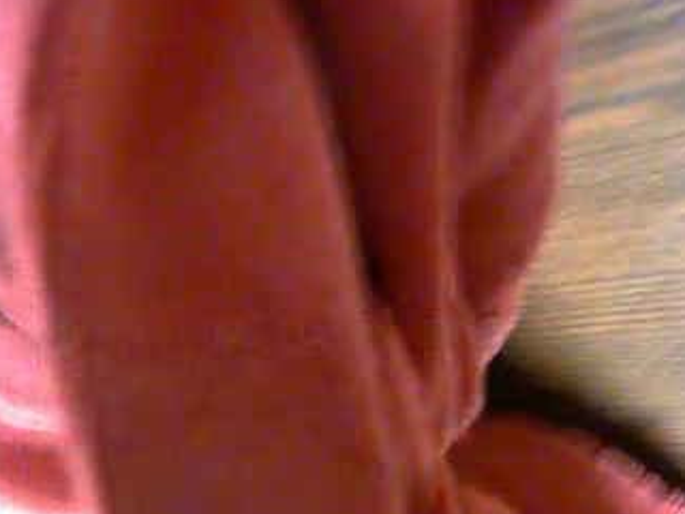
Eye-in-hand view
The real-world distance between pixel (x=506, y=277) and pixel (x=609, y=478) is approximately 57 mm.
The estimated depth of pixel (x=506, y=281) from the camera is 131 mm.
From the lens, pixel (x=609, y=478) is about 150 mm away.
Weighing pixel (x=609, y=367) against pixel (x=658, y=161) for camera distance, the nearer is pixel (x=658, y=161).
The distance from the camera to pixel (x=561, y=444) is 153 mm.
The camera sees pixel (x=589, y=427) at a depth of 151 mm.
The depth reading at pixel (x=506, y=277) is 130 mm.
